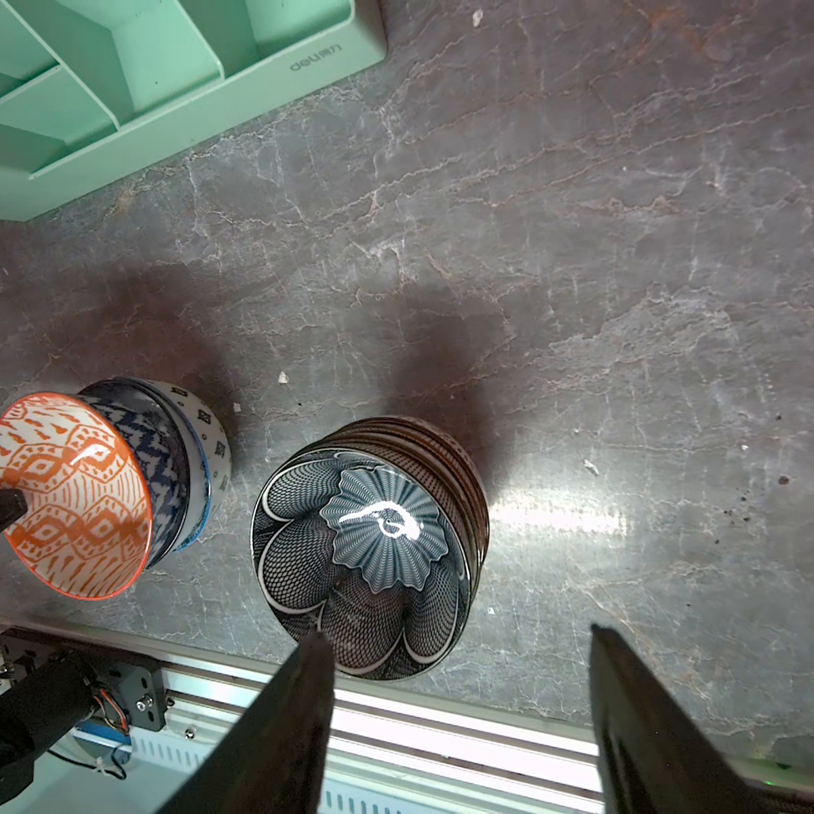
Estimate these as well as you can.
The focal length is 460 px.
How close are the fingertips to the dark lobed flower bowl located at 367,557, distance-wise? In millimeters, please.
182
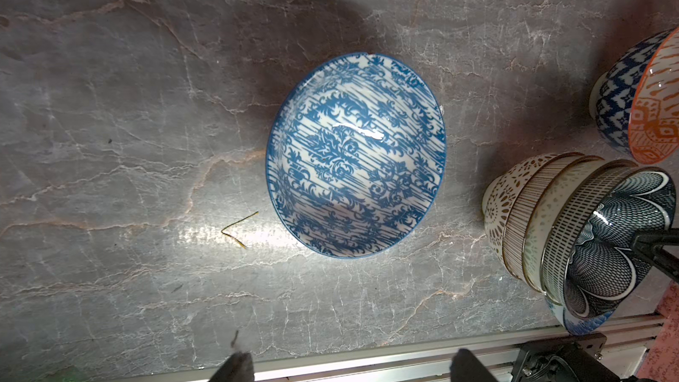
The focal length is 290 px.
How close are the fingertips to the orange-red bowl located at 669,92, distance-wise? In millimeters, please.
421
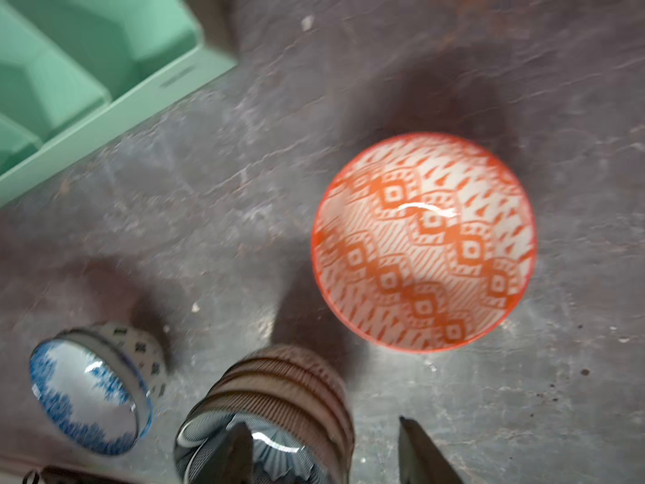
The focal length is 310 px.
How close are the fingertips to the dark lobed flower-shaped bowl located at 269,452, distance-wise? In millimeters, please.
172
